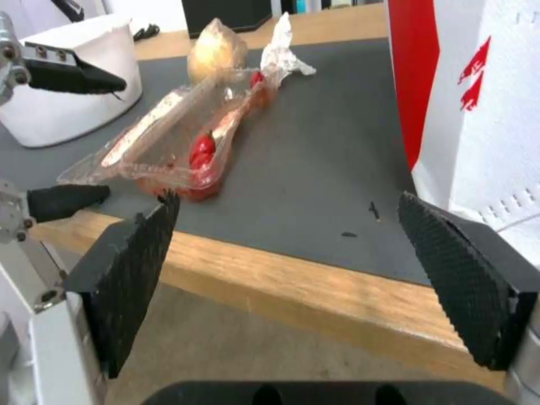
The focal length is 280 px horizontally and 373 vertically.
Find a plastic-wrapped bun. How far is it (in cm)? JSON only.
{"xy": [220, 48], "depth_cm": 41.4}
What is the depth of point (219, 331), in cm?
102.4
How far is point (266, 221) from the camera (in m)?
0.217
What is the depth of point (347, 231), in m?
0.196
